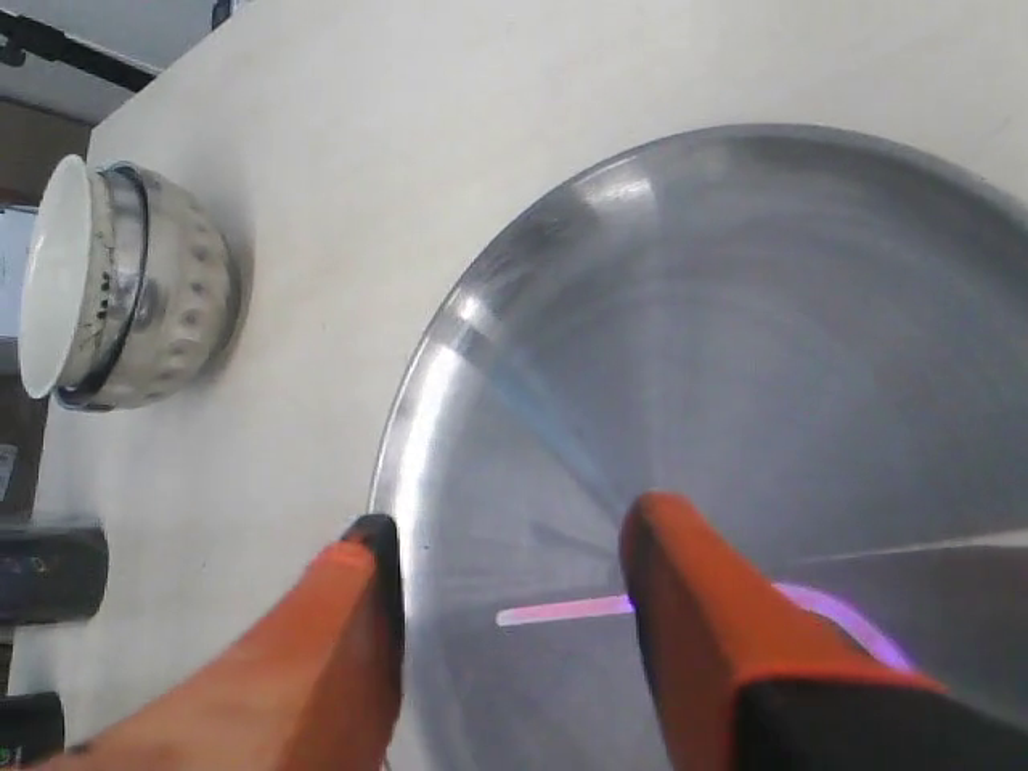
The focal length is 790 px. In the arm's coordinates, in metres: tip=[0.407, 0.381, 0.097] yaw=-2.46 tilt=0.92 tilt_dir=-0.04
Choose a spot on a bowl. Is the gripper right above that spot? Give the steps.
Bowl: pixel (137, 289)
Spot straight below the gripper: (833, 554)
Offset right in the image ~ -0.310 m
Offset up in the image ~ 0.113 m
Image right, in the arm's axes = (cos(yaw), sin(yaw)) = (cos(-2.46), sin(-2.46)) = (-0.777, -0.630)
Image up, in the arm's axes = (-sin(yaw), cos(yaw)) = (0.630, -0.777)
Move = offset right * image right + offset up * image up = -0.310 * (-0.777, -0.630) + 0.113 * (0.630, -0.777) = (0.312, 0.107) m
New position = tip + move = (0.407, 0.381) + (0.312, 0.107) = (0.719, 0.488) m
Distance to move = sqrt(0.312**2 + 0.107**2) = 0.330 m
Lined up (within 0.02 m)? 0.330 >= 0.02, so no
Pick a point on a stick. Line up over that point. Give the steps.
Stick: pixel (562, 611)
Spot straight below the gripper: (833, 554)
Offset right in the image ~ -0.089 m
Offset up in the image ~ -0.022 m
Image right, in the arm's axes = (cos(yaw), sin(yaw)) = (cos(-2.46), sin(-2.46)) = (-0.777, -0.630)
Image up, in the arm's axes = (-sin(yaw), cos(yaw)) = (0.630, -0.777)
Move = offset right * image right + offset up * image up = -0.089 * (-0.777, -0.630) + (-0.022) * (0.630, -0.777) = (0.055, 0.073) m
New position = tip + move = (0.407, 0.381) + (0.055, 0.073) = (0.462, 0.454) m
Distance to move = sqrt(0.055**2 + 0.073**2) = 0.091 m
Lined up to begin with (within 0.02 m)? 0.091 >= 0.02, so no
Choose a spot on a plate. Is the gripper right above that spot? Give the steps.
Plate: pixel (725, 305)
Spot straight below the gripper: (833, 554)
Offset right in the image ~ -0.026 m
Offset up in the image ~ 0.069 m
Image right, in the arm's axes = (cos(yaw), sin(yaw)) = (cos(-2.46), sin(-2.46)) = (-0.777, -0.630)
Image up, in the arm's axes = (-sin(yaw), cos(yaw)) = (0.630, -0.777)
Move = offset right * image right + offset up * image up = -0.026 * (-0.777, -0.630) + 0.069 * (0.630, -0.777) = (0.064, -0.037) m
New position = tip + move = (0.407, 0.381) + (0.064, -0.037) = (0.471, 0.344) m
Distance to move = sqrt(0.064**2 + (-0.037)**2) = 0.074 m
Lined up (within 0.02 m)? 0.074 >= 0.02, so no
